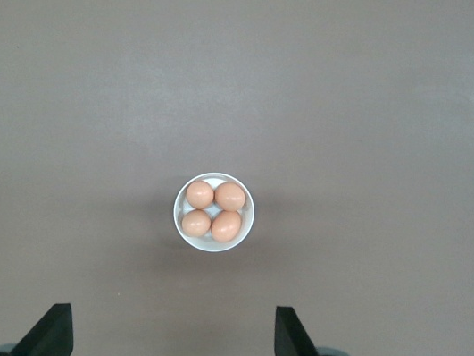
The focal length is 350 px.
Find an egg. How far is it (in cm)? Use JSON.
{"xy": [226, 226], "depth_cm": 51.8}
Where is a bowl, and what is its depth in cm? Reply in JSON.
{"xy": [203, 243], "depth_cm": 52.9}
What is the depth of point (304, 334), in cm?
12.2
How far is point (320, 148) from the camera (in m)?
0.556
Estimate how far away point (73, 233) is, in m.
0.563
